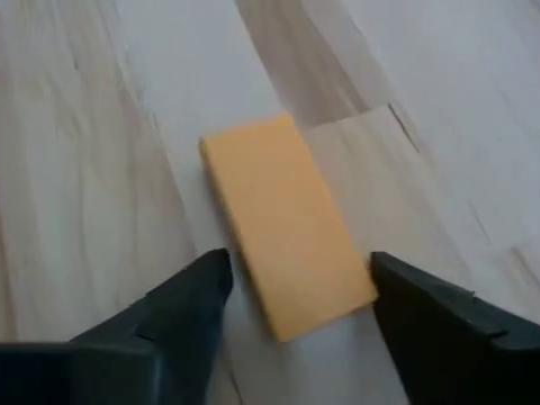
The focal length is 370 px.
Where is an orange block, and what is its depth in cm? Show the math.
Position in the image: (285, 225)
Endpoints: (248, 122), (328, 320)
Apparent size = √((328 - 248)² + (320 - 122)²) = 214 px
Physical size ≈ 5.5 cm
Depth = focal length · physical size / apparent size = 370 · 5.5 / 214 = 9.5 cm
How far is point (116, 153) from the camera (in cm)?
11.4
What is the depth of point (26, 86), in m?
0.119
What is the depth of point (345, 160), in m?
0.120
